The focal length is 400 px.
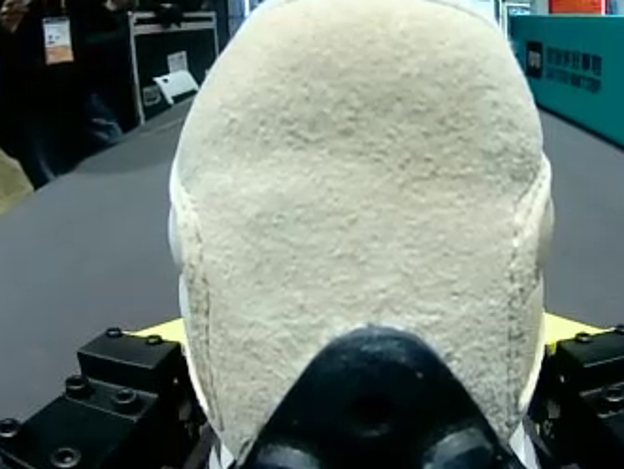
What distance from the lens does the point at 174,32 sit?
2018 millimetres

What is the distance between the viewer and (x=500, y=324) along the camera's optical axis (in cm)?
5.3

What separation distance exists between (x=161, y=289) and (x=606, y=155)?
390 millimetres

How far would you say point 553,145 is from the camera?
13.45 inches

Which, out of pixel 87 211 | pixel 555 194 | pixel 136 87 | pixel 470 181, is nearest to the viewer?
pixel 470 181

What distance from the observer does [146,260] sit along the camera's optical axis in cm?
22.8

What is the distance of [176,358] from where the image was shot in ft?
0.285

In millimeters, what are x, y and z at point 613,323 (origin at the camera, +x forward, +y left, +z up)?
(135, -127, -45)

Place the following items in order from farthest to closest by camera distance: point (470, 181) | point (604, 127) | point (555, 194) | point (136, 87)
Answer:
point (136, 87), point (604, 127), point (555, 194), point (470, 181)

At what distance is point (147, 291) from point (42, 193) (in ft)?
0.823

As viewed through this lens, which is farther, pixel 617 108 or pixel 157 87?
pixel 157 87

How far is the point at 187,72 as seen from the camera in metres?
2.179

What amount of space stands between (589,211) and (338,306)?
9.63 inches

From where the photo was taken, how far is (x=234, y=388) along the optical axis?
0.060 metres

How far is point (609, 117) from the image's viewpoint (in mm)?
329

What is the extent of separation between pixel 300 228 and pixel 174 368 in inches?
2.11

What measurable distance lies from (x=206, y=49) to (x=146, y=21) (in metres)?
0.663

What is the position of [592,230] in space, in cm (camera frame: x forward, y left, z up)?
(20.0, -16.8, -0.4)

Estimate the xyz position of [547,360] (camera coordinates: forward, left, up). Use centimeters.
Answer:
(7.7, -5.2, -3.1)

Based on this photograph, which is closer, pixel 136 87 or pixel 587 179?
pixel 587 179

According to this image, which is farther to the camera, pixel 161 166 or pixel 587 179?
pixel 161 166

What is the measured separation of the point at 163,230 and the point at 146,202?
6.2cm

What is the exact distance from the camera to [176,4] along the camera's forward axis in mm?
1962
